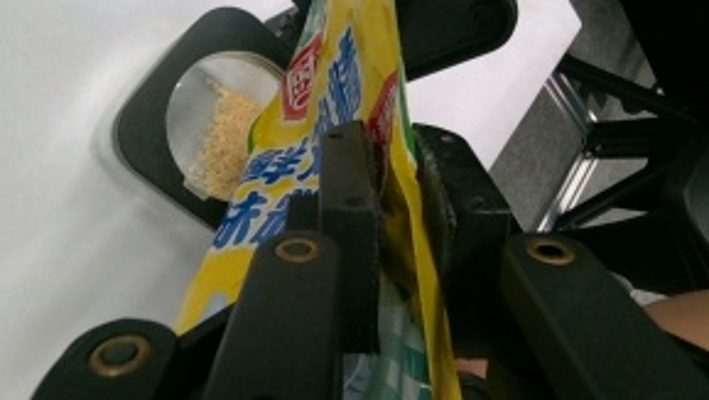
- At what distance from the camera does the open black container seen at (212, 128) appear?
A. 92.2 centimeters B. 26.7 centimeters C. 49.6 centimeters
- B. 26.7 centimeters
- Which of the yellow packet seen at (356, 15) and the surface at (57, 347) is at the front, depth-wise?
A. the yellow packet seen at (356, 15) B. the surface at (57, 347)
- A. the yellow packet seen at (356, 15)
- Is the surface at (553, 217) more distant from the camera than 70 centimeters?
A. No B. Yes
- B. Yes
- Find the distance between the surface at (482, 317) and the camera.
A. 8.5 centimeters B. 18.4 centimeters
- A. 8.5 centimeters
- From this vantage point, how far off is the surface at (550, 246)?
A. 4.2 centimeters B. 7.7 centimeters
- B. 7.7 centimeters
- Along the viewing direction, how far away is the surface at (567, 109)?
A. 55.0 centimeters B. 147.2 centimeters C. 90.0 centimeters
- B. 147.2 centimeters
